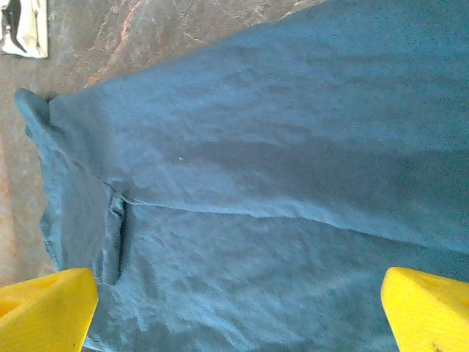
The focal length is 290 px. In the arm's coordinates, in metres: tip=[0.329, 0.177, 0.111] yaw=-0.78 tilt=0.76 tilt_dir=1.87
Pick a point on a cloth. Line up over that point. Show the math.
Cloth: at (238, 186)
Spot straight below the gripper: (342, 219)
Gap right in the image ≈ -0.074 m
Gap up in the image ≈ 0.012 m
Image right, in the arm's axes = (cos(yaw), sin(yaw)) = (cos(-0.78), sin(-0.78)) = (0.711, -0.703)
Image up, in the arm's axes = (-sin(yaw), cos(yaw)) = (0.703, 0.711)
Move = gap right × image right + gap up × image up = -0.074 × (0.711, -0.703) + 0.012 × (0.703, 0.711) = (-0.044, 0.061) m
New position = tip + move = (0.329, 0.177) + (-0.044, 0.061) = (0.285, 0.238) m
Length of the move = √((-0.044)² + 0.061²) = 0.075 m
Already lined up (within 0.02 m)? 0.075 ≥ 0.02, so no
